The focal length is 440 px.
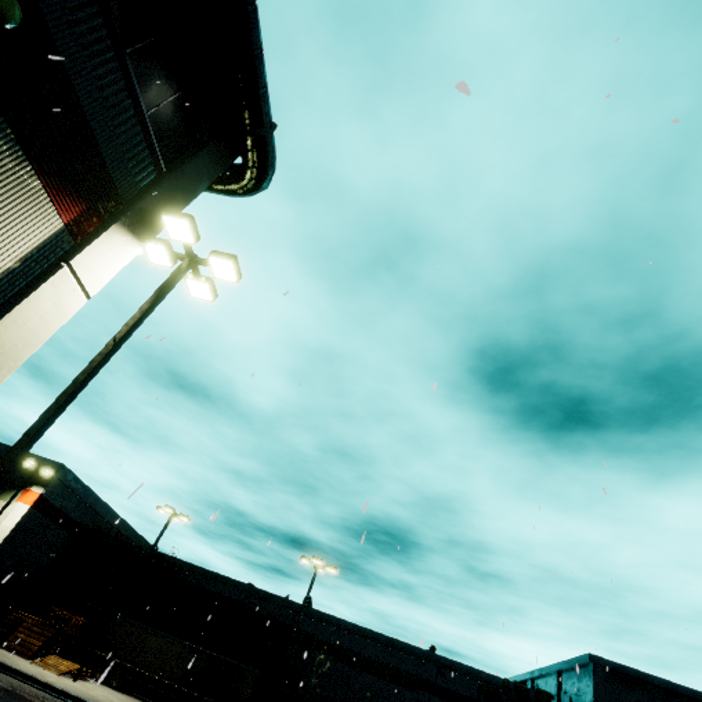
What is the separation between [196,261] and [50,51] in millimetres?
4490

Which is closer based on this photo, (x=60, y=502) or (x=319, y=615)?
(x=60, y=502)

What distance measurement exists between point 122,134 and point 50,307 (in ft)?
12.4

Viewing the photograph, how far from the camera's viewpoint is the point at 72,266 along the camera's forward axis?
8.42 metres

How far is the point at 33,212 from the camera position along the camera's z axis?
7.67 metres

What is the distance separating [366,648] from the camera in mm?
45379

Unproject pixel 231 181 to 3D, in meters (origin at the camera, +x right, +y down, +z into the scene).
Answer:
(-3.51, -4.98, 13.11)

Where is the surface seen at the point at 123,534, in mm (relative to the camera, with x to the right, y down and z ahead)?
(-22582, 18192, 44330)

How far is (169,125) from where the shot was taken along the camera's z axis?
34.1 feet

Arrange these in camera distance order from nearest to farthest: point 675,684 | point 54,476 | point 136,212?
point 136,212 < point 54,476 < point 675,684

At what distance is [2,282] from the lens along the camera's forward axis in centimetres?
744

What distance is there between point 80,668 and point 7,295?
89.2 ft

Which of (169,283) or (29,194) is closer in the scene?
(29,194)

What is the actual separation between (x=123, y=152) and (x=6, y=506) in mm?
32574

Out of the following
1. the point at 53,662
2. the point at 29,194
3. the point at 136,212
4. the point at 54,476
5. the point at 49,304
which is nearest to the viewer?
the point at 29,194

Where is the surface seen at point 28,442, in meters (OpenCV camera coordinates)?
(-5.39, 1.54, 7.50)

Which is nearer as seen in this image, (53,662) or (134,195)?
(134,195)

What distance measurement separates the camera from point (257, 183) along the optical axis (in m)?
12.9

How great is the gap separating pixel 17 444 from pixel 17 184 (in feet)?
13.9

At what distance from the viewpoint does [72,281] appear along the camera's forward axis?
8.49 metres

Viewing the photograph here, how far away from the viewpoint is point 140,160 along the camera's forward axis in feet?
31.7

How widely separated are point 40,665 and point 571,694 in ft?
171

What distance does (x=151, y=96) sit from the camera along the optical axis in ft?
31.8
